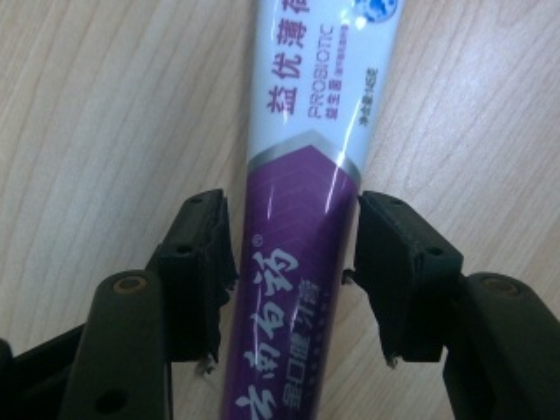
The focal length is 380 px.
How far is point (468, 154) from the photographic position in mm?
126

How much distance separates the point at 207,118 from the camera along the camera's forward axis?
124mm

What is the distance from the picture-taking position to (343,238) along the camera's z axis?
0.334 ft

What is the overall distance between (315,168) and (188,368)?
85 mm

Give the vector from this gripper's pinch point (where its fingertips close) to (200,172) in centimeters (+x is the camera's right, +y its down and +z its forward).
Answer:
(-2.9, -2.0, 1.2)

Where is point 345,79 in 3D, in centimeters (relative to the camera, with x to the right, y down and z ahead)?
(1.8, -3.6, 10.7)

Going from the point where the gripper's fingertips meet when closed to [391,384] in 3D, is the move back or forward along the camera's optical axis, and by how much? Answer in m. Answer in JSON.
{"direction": "forward", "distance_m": 0.020}

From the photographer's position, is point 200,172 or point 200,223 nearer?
point 200,223

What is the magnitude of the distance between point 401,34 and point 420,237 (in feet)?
0.250

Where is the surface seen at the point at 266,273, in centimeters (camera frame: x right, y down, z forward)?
(-0.4, 1.8, 10.5)

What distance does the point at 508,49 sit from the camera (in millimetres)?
122

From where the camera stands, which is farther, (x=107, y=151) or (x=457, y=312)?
(x=107, y=151)

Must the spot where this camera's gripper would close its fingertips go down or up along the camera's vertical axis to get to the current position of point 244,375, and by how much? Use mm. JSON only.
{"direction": "down", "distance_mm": 40}

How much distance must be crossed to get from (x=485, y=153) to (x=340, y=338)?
0.254 ft

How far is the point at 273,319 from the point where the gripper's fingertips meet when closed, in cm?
2.5

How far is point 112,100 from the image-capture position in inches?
4.84

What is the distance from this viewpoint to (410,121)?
0.124m

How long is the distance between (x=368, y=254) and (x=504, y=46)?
8.4 centimetres

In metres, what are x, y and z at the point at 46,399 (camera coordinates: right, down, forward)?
(-0.038, 0.031, 0.059)

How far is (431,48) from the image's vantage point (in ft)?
0.400

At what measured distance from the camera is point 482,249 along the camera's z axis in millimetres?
129

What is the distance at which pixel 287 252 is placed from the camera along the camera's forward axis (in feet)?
0.344

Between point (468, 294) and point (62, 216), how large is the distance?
4.89 inches

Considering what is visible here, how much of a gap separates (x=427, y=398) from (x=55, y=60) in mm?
171

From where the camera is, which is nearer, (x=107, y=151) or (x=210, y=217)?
(x=210, y=217)
